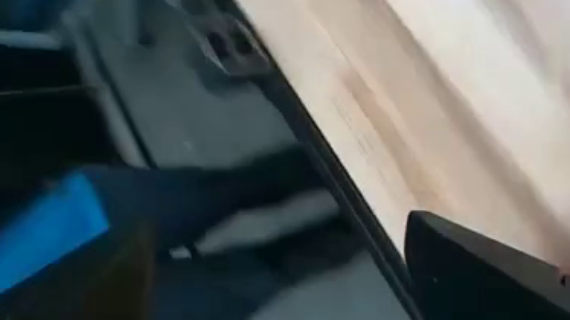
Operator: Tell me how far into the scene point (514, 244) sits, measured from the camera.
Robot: 27.7 cm
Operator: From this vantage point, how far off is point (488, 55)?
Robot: 26.7 cm
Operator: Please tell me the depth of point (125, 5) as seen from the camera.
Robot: 190.2 cm
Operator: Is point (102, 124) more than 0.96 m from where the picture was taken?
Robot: yes
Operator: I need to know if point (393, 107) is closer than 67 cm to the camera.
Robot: yes
